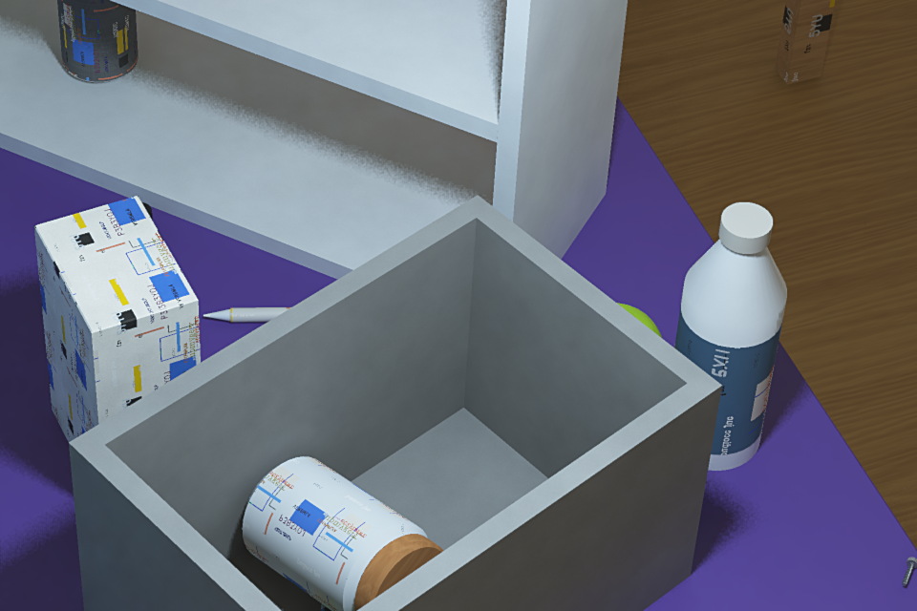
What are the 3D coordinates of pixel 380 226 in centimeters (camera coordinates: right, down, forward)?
(-5.2, -5.2, 179.9)

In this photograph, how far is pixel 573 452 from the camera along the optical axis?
163.0 cm

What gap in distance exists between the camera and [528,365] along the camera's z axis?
1.62 m

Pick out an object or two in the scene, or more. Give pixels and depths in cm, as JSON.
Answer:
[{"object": "jar", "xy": [330, 535], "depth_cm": 153.2}, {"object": "box", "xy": [111, 312], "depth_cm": 152.9}]

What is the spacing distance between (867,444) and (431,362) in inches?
47.98

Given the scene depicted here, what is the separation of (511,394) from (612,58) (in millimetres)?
243

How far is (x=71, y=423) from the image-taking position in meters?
1.65

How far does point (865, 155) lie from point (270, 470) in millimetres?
1628

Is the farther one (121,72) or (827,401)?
(827,401)

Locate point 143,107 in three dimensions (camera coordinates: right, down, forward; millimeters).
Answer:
(-218, -137, 1871)

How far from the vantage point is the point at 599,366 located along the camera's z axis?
1561mm

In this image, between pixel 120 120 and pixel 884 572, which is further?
pixel 120 120

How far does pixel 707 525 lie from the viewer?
64.97 inches

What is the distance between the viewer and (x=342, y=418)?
1609mm

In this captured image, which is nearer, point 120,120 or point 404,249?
point 404,249

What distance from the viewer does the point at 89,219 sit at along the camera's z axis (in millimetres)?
1581

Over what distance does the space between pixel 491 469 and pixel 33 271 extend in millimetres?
341

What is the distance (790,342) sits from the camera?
2.87m
